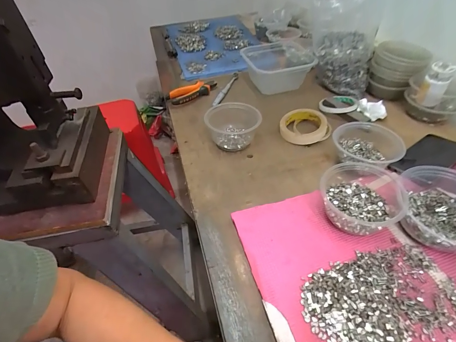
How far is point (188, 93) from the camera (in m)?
0.694
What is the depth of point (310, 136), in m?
0.567
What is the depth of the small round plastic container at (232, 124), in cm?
55.8
